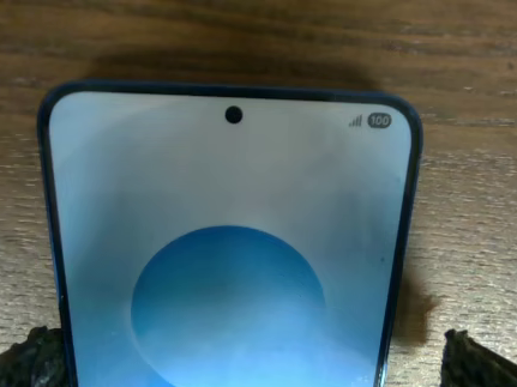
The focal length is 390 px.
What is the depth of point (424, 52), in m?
0.084
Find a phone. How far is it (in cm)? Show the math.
Position in the image: (232, 189)
Opposite edges: (54, 255), (403, 255)
Span in pixels = 403 − 54 = 349 px
Physical span ≈ 7.4 cm
Distance = focal length × physical span / span in pixels = 390 × 7.4 / 349 = 8.3 cm
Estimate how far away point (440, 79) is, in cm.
8.6
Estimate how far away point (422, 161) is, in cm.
9.1
